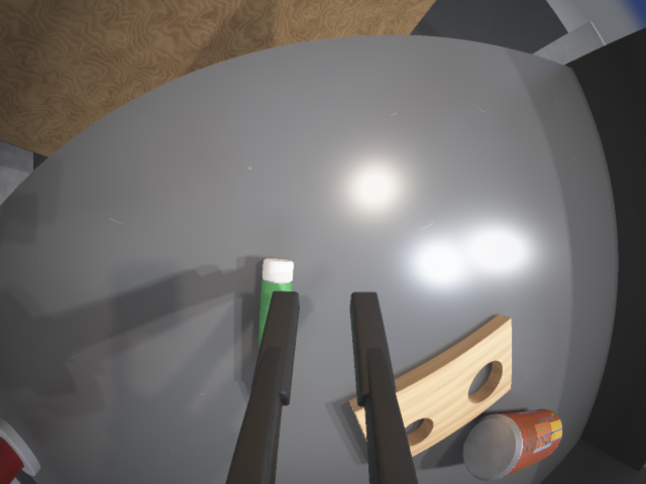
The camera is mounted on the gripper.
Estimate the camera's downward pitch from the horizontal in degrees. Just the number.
79
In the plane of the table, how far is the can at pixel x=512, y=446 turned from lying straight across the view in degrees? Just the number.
23
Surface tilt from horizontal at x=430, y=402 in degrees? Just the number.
0
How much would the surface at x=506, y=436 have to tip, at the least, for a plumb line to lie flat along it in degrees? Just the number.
0
